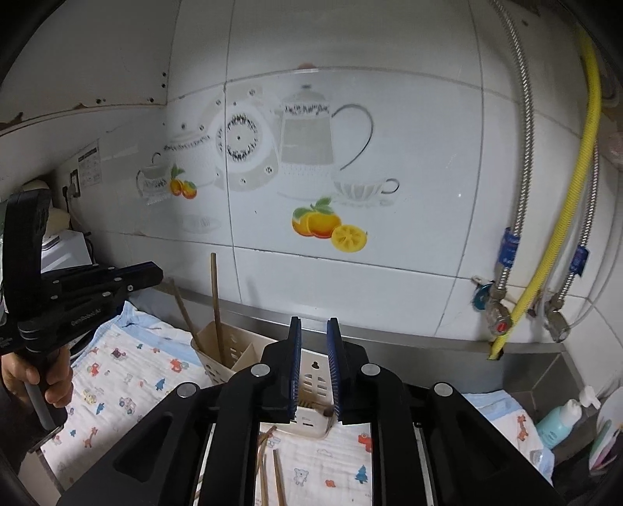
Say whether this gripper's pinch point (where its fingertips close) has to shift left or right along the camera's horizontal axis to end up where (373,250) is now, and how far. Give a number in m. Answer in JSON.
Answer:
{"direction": "right", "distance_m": 0.080}

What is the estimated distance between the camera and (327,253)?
0.322 m

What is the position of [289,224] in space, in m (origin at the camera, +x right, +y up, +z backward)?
(-0.029, 0.054, -0.319)

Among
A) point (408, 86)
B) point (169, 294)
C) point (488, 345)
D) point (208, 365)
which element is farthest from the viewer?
point (169, 294)

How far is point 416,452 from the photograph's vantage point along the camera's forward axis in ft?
0.132

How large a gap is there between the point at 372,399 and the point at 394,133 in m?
0.263

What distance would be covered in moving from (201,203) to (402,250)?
306mm

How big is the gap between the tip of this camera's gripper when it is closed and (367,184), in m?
0.202

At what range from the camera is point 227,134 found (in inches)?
11.08

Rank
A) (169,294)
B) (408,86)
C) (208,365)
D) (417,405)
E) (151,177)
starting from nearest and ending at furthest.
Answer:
(417,405) < (408,86) < (208,365) < (151,177) < (169,294)

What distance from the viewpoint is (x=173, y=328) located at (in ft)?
1.453

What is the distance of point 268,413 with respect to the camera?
0.208 ft

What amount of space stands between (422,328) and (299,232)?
0.236 metres

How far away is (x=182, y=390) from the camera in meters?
0.062

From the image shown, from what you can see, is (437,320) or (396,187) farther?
(437,320)

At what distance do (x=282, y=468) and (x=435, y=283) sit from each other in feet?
1.110

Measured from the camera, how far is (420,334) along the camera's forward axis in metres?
0.339

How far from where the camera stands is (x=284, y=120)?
0.839 ft

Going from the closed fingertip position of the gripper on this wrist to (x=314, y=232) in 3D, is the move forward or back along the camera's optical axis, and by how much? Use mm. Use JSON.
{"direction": "forward", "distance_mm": 185}

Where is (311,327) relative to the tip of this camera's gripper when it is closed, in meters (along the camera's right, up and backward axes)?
(0.000, -0.062, -0.237)

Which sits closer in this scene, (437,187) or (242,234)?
(437,187)

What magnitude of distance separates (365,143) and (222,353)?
343 millimetres

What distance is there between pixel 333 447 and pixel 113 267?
36.2 cm

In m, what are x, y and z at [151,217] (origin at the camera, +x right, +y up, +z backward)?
(-0.314, 0.093, -0.389)

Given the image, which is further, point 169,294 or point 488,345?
point 169,294

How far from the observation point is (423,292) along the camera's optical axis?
0.308 metres

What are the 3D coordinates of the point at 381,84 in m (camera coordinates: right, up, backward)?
(0.080, 0.205, -0.206)
